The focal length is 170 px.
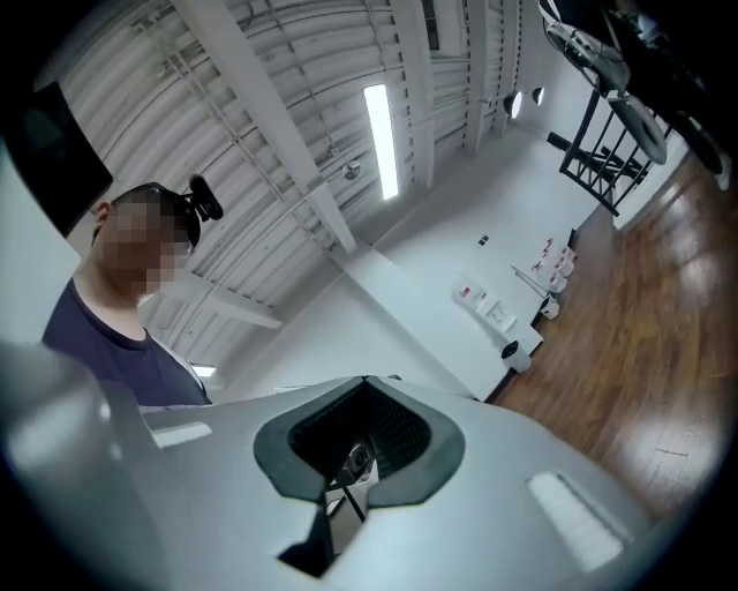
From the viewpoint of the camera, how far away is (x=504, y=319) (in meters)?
1.646

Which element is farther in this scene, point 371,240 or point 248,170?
point 371,240

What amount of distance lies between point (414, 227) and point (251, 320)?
8.989 feet

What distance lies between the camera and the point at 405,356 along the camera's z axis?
206.0 centimetres

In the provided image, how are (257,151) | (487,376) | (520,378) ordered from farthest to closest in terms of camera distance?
(487,376)
(520,378)
(257,151)

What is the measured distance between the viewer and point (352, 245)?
92.85 inches

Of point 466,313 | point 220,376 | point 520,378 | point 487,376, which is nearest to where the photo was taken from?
point 520,378

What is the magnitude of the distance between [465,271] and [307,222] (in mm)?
2220

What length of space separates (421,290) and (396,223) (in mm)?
1255

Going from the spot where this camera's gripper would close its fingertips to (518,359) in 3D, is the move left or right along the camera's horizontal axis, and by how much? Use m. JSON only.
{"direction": "right", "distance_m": 1.582}

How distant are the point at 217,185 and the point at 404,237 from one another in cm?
245.4

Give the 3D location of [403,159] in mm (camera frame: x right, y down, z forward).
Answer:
(570, -2054, 2276)

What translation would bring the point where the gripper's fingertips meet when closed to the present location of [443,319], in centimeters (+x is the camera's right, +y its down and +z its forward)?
(89.7, 24.9, 179.1)

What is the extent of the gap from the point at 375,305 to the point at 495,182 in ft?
10.807

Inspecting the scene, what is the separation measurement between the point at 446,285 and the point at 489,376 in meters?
1.255

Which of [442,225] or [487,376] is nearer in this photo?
[487,376]

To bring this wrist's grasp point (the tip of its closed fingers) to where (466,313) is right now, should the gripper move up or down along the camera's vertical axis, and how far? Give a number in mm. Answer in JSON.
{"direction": "down", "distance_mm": 207}

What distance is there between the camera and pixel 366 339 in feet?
7.358

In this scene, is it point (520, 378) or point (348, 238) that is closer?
point (520, 378)

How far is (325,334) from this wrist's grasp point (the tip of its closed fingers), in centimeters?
240.3

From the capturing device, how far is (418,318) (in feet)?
6.456

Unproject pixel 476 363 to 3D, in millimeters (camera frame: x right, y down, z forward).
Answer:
(1218, 771, 1654)

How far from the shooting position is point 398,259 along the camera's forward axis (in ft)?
8.350

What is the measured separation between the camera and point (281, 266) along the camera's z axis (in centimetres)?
220.5

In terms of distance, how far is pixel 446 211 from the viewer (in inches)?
103.87

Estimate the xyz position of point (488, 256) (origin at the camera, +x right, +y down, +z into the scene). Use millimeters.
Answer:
(1799, -533, 2232)

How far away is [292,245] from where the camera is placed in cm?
210.8
